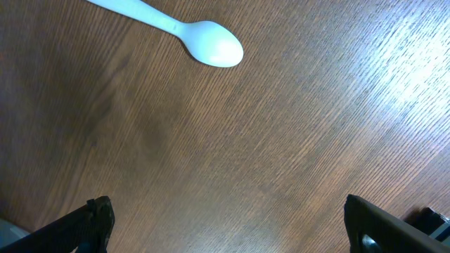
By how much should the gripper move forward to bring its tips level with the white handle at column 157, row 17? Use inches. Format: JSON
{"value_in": 5.6}
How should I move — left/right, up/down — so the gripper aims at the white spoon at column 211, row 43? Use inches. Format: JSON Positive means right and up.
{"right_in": -0.4, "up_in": 2.2}
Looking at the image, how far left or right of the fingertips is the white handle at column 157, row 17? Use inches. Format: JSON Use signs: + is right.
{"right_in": -2.3}
